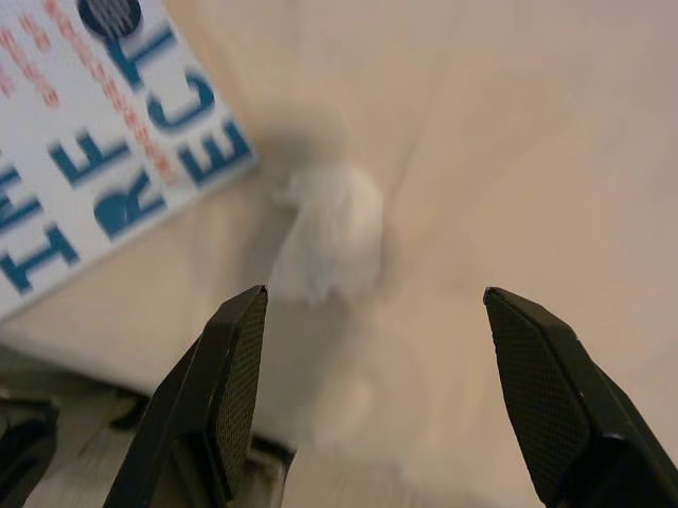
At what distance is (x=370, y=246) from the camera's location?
0.249m

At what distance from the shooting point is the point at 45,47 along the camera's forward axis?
229 millimetres

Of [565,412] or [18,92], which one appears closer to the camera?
[565,412]

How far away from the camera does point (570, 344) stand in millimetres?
78

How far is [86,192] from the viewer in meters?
0.238

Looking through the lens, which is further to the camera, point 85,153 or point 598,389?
point 85,153

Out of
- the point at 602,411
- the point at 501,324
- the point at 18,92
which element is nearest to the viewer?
the point at 602,411

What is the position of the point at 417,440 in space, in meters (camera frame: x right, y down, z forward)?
(0.044, 0.107, 0.238)

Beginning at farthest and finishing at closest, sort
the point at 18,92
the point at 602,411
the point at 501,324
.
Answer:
the point at 18,92 → the point at 501,324 → the point at 602,411

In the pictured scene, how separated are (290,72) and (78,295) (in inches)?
7.19

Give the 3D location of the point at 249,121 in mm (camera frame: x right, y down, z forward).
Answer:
(-55, -78, 262)

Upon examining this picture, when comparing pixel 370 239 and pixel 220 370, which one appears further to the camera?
pixel 370 239

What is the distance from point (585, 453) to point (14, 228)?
0.275m

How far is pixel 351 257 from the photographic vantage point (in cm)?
24.8

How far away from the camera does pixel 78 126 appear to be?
0.235 meters

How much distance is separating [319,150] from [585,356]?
0.685ft

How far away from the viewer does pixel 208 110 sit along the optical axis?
0.807 feet

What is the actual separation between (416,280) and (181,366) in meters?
0.188

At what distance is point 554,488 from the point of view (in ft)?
0.240

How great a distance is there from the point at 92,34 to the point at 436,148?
20.4 cm

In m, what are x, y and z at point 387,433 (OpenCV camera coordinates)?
(0.027, 0.104, 0.240)

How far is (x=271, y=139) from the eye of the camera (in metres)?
0.260

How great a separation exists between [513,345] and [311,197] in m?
0.176
